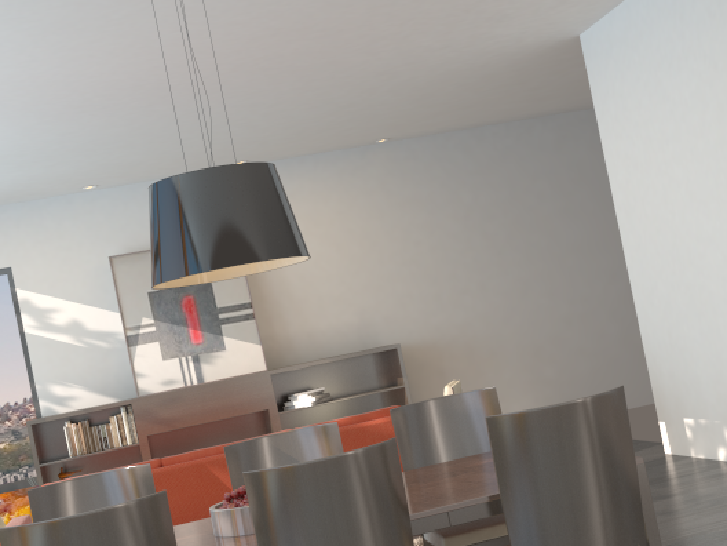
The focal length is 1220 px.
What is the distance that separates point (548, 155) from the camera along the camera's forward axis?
12.6m

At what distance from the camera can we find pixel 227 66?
25.9 ft

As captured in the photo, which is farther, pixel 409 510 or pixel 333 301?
pixel 333 301

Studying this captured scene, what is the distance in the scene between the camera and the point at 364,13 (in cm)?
724

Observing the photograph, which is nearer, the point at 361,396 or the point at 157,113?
the point at 157,113

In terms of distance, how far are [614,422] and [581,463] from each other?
178 millimetres

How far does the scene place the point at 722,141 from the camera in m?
7.23

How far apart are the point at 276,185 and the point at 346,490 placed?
3.98ft

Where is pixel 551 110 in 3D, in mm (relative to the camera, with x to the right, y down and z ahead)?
(1905, -1636, 12333)

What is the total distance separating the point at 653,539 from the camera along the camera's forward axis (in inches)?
155

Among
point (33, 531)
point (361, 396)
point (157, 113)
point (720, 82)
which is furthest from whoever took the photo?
point (361, 396)

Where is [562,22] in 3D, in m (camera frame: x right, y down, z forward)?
(1.38, -1.73, 8.48)

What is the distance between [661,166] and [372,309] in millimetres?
4570

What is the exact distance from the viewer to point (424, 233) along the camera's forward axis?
1225 centimetres

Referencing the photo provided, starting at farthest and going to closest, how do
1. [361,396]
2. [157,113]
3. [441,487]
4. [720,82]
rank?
[361,396] > [157,113] > [720,82] > [441,487]

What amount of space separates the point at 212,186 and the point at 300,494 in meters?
1.15

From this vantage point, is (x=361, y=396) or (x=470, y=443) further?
(x=361, y=396)

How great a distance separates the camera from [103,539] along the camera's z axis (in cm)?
342

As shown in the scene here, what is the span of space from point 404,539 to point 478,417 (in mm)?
1588

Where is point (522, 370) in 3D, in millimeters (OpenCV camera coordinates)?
(1619, 988, 12316)

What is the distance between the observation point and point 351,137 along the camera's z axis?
1155 centimetres

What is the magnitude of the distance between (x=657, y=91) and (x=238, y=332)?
5040 millimetres

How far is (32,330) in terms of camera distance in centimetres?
1147
